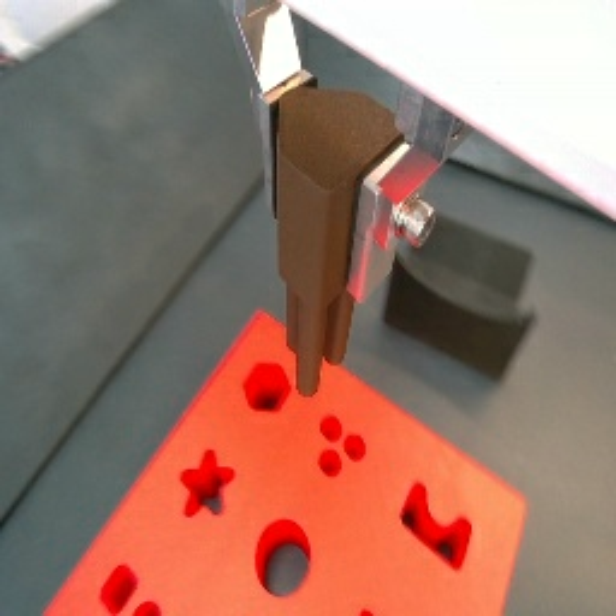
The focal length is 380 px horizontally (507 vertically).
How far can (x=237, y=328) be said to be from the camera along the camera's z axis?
1.291ft

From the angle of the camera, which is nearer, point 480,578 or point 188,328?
point 480,578

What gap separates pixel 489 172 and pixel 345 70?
0.230m

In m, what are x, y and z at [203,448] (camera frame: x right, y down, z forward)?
(-0.072, 0.077, 0.280)

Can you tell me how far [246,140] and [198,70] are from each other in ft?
0.272

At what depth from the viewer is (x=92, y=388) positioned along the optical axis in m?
0.355

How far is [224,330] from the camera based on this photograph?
1.287 feet

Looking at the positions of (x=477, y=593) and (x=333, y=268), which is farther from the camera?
(x=477, y=593)

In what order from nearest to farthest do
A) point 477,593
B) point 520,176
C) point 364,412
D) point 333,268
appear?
point 333,268 < point 477,593 < point 364,412 < point 520,176

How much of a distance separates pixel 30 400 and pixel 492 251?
1.483 ft

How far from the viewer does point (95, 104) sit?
0.377 metres

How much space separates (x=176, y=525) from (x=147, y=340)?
0.585ft

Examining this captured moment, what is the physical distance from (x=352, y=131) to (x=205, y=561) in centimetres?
21.8

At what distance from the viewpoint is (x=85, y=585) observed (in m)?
0.239

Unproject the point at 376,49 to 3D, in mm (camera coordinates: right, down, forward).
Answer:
(16, -42, 80)

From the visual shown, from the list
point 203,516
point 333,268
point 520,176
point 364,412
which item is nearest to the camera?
point 333,268

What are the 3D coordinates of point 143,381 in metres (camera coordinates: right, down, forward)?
(-0.154, 0.052, 0.368)

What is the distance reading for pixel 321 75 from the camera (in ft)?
1.841

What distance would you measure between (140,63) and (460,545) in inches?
18.02

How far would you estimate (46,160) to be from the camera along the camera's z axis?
1.138 ft

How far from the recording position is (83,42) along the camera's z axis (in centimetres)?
37.5

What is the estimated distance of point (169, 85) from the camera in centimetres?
42.9

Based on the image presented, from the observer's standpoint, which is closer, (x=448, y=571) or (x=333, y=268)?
(x=333, y=268)
